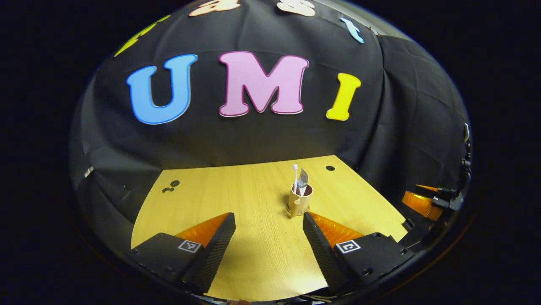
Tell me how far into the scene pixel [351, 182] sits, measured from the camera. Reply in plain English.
From the viewpoint of this photo, pixel [351, 182] is 614 mm away.
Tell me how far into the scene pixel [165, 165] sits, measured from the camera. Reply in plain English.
From the viewpoint of this photo, pixel [165, 165] is 580 mm away.
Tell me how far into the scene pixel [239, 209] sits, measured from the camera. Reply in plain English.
From the viewpoint of this photo, pixel [239, 209] is 459 mm away.
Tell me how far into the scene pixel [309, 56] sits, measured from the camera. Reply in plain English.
From the viewpoint of this photo, pixel [309, 56] is 408 mm away.
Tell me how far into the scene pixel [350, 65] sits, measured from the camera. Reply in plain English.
From the viewpoint of this photo, pixel [350, 65] is 442 mm away.
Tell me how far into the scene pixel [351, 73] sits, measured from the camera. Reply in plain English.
From the viewpoint of this photo, pixel [351, 73] is 469 mm away.
